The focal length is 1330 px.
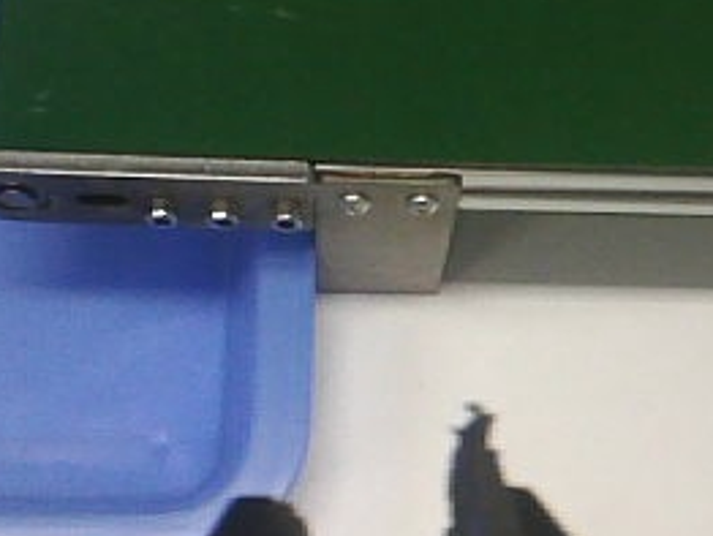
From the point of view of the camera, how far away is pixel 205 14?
0.315 m

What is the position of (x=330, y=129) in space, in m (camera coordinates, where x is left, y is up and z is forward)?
(0.006, 0.032, 0.304)

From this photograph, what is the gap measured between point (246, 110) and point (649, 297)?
126 millimetres

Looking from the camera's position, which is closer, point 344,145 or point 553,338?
point 344,145

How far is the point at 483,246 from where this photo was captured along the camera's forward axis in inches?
14.08

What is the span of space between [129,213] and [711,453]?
161mm

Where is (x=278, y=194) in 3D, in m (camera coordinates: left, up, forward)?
(0.018, 0.017, 0.302)

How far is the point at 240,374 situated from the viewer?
335 mm

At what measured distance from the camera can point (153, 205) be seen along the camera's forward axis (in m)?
0.304

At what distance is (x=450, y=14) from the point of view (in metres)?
0.317

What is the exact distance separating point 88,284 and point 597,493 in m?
0.144

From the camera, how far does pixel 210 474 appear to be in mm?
337

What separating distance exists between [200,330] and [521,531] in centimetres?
25.7

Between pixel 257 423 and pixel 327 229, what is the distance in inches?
1.94

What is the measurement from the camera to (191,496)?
0.330 metres

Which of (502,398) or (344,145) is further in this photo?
(502,398)

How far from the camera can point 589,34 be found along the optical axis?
31.6 cm

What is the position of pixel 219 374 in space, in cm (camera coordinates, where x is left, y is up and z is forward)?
(3.6, -2.8, 34.9)

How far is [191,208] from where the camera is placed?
12.07 inches
